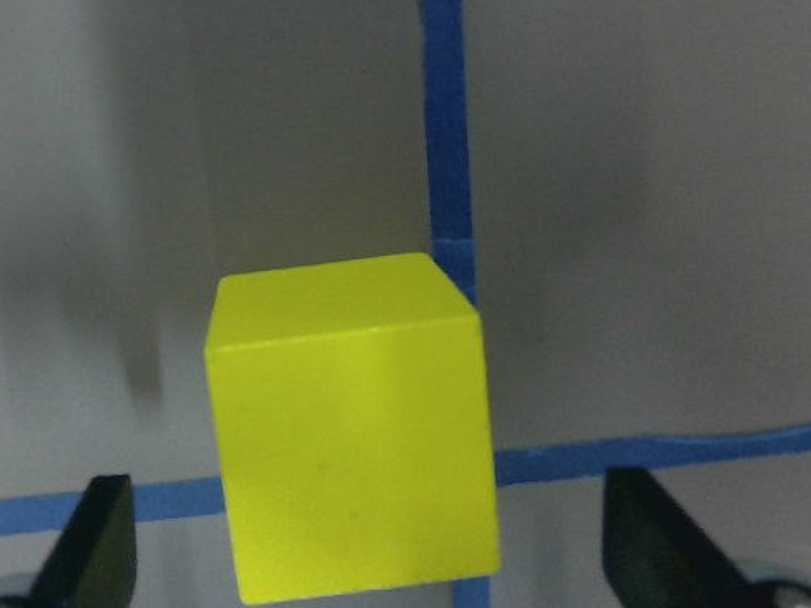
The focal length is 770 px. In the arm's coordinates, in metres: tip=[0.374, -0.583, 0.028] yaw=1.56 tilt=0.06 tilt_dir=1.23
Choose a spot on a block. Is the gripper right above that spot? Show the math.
Block: at (349, 382)
Spot straight below the gripper: (363, 488)
Gap right in the picture ~ -0.004 m
Gap up in the picture ~ 0.030 m
Picture right, in the arm's axes = (cos(yaw), sin(yaw)) = (cos(1.56), sin(1.56)) = (0.011, 1.000)
Picture up, in the arm's axes = (-sin(yaw), cos(yaw)) = (-1.000, 0.011)
Move = gap right * picture right + gap up * picture up = -0.004 * (0.011, 1.000) + 0.030 * (-1.000, 0.011) = (-0.030, -0.004) m
Target = tip + move = (0.374, -0.583) + (-0.030, -0.004) = (0.344, -0.587) m
Length of the move = sqrt((-0.030)**2 + (-0.004)**2) = 0.030 m
Lined up (within 0.02 m)? 0.030 >= 0.02, so no
